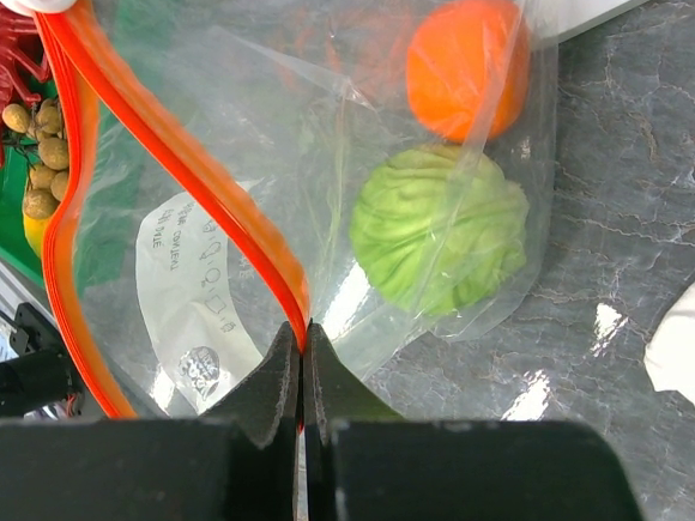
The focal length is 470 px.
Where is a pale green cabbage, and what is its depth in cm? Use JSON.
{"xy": [437, 224], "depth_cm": 23.5}
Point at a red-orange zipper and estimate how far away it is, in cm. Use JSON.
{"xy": [192, 183], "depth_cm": 12.0}
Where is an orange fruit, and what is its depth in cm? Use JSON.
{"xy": [469, 64], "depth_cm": 22.7}
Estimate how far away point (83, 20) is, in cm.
11.9
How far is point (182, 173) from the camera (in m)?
0.12
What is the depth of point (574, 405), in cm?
29.7
